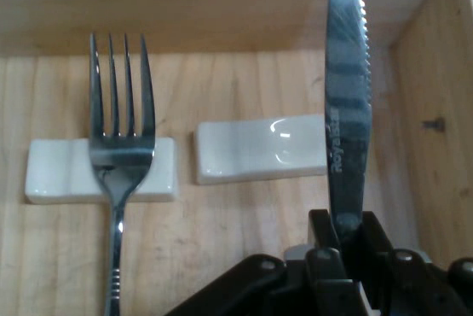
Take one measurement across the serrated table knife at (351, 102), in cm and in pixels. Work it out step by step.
True span: about 1.5 cm
Endpoints: (325, 102), (371, 102)
Span in pixels = 371 - 325 = 46 px
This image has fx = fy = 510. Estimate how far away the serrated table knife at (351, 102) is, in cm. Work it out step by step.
Distance = focal length * true span / span in pixels = 510 * 1.5 / 46 = 16.6 cm
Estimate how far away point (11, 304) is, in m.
0.27
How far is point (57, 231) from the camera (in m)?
0.28
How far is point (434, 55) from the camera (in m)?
0.27
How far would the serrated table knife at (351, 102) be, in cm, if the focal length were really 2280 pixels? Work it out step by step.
Distance = focal length * true span / span in pixels = 2280 * 1.5 / 46 = 74.3 cm
